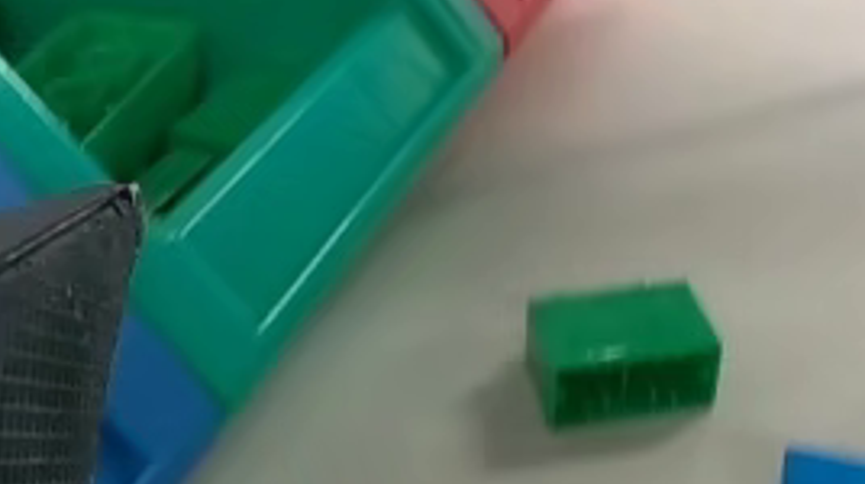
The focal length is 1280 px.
gripper aperture needed for the small green block at 618,356? Use cm. Roughly is fine.
Answer: I'd say 2cm.
How long is the small green block at 618,356 in reality? Use cm. Roughly is fine.
Answer: Estimated 3cm.
